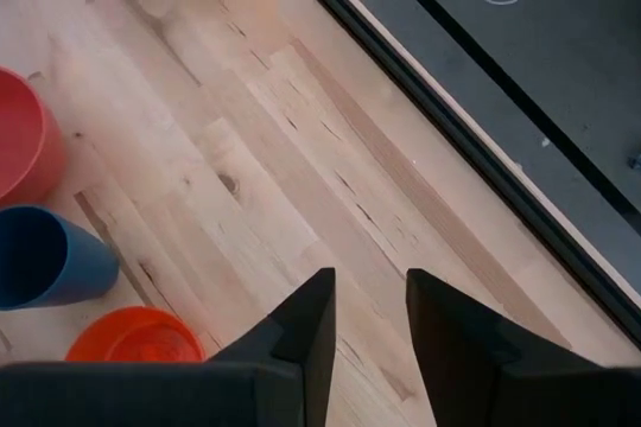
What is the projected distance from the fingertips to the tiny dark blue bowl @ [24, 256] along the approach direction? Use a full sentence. Looking down the gripper's axis, the fingertips are behind the tiny dark blue bowl @ [24, 256] by 19.3 centimeters.
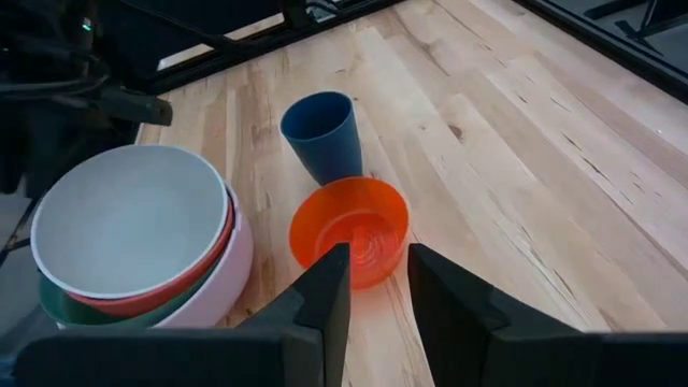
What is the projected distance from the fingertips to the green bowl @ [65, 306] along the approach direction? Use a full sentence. Looking down the gripper's axis, the fingertips are behind the green bowl @ [65, 306] by 14.3 centimeters.
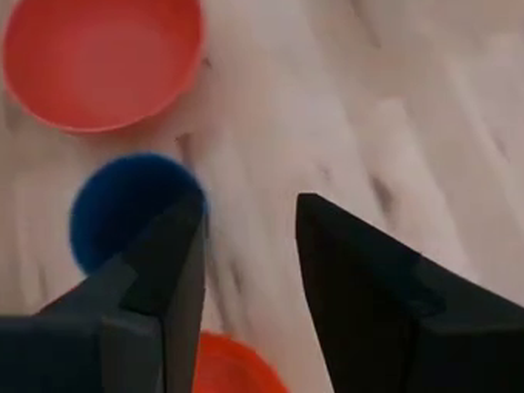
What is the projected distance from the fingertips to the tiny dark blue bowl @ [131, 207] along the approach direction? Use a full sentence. Looking down the gripper's axis, the fingertips are behind the tiny dark blue bowl @ [131, 207] by 18.5 centimeters.
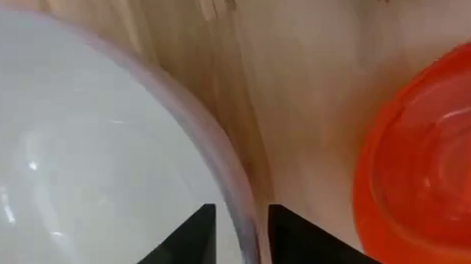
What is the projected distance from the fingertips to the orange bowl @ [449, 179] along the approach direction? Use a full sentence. Looking down the gripper's axis, the fingertips are behind the orange bowl @ [449, 179] by 4.7 centimeters.
